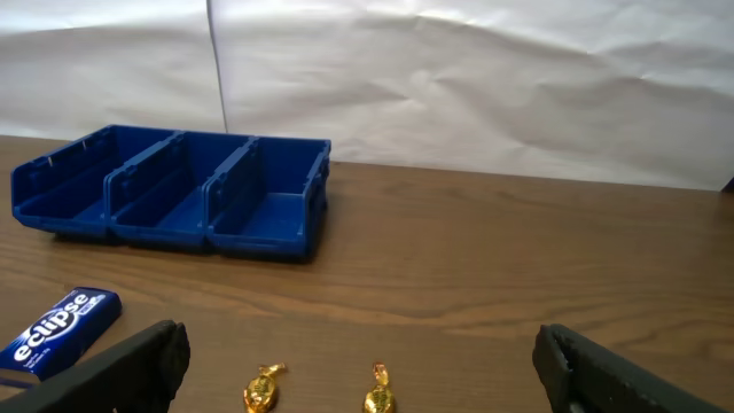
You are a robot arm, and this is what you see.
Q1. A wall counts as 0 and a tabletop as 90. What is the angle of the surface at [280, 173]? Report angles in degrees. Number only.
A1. 7

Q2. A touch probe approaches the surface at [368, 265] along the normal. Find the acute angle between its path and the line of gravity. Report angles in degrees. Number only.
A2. 0

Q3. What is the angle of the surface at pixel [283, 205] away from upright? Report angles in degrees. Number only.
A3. 89

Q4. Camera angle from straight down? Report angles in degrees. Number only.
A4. 60

